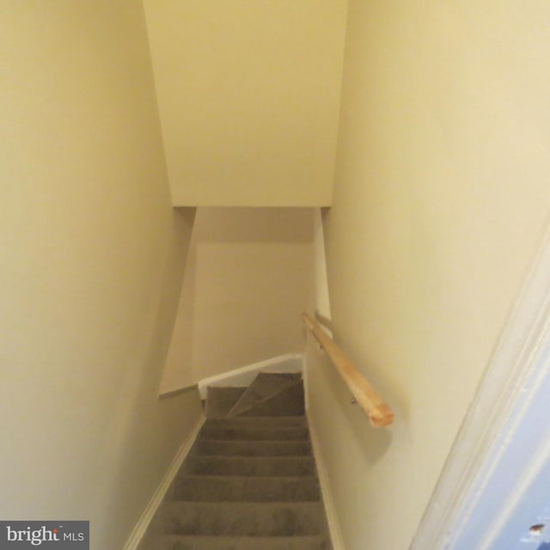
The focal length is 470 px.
which is deeper the gray carpet stair tread at <245, 543> or the white baseboard trim at <253, 371>
The white baseboard trim.
Could you work out the distance between the white baseboard trim at <253, 371> and the gray carpet stair tread at <245, 543>? Use m.
2.08 meters.
Longest side of the gray carpet stair tread at <245, 543> — how long? Use m.
0.75 meters.
